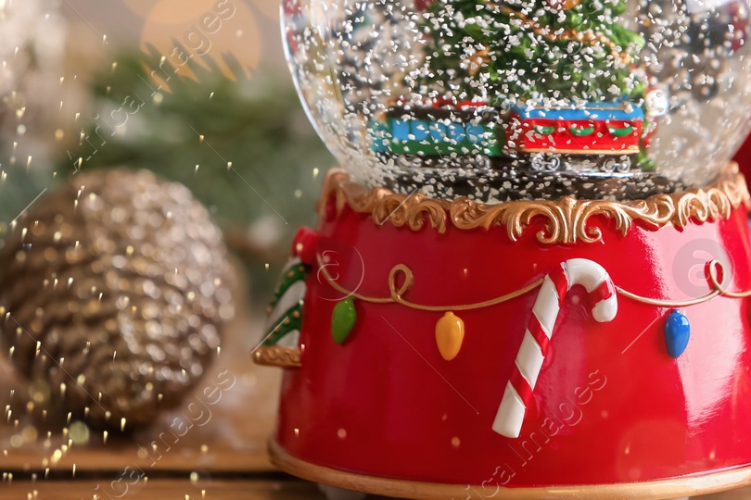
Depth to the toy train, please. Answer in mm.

The range from the camera to the toy train is 404 mm.

